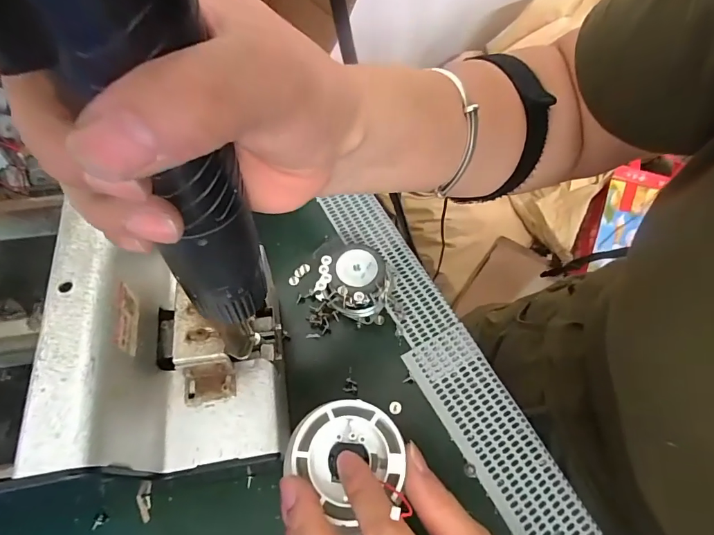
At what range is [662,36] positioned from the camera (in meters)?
0.189

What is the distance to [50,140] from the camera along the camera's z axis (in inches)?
3.68

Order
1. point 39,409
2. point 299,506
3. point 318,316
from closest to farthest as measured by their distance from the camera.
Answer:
point 39,409 → point 299,506 → point 318,316

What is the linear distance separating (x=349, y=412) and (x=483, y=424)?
0.125 m

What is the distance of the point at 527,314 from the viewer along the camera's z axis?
40.4 cm

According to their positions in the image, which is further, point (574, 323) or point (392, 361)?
point (574, 323)

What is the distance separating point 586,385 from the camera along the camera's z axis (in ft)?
1.008

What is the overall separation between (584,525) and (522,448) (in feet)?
0.175

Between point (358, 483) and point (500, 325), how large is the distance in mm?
306

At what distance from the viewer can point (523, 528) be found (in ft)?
0.837

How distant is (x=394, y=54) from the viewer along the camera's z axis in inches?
44.98

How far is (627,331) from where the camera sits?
0.703 feet

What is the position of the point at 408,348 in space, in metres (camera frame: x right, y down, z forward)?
(0.039, 0.061, 0.308)

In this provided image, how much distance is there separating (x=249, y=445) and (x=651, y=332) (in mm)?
203

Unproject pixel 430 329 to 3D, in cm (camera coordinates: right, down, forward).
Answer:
(5.7, 4.8, 31.5)

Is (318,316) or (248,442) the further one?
(318,316)

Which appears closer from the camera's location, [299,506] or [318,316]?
[299,506]

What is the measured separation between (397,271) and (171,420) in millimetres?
198

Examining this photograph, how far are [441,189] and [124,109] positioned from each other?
0.542 ft

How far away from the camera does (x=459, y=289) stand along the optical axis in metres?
0.999

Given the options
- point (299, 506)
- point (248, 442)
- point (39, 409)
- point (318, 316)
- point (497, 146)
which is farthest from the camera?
point (318, 316)

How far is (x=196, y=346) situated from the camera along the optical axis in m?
0.198

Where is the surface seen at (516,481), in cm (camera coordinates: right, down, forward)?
(10.4, 13.9, 26.7)
